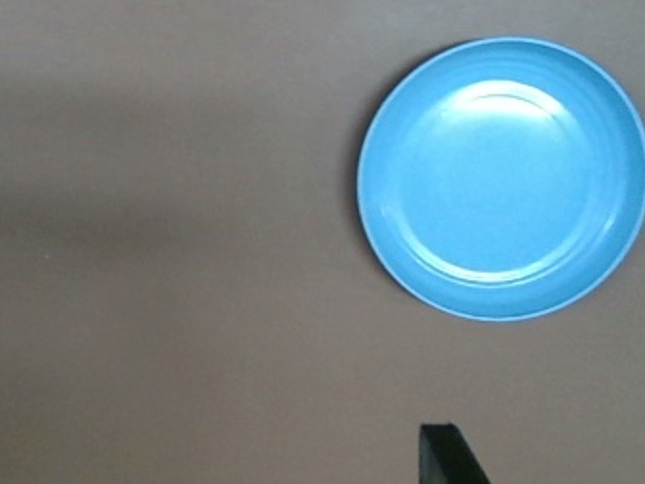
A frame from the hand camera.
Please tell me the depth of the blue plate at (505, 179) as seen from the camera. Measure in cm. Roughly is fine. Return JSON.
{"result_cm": 54}
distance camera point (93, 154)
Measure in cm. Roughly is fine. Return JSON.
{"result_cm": 52}
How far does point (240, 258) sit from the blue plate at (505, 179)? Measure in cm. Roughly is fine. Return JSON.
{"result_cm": 20}
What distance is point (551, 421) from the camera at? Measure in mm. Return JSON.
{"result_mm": 593}
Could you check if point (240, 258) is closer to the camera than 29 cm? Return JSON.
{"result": false}
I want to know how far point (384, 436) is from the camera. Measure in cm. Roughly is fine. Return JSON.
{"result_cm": 59}
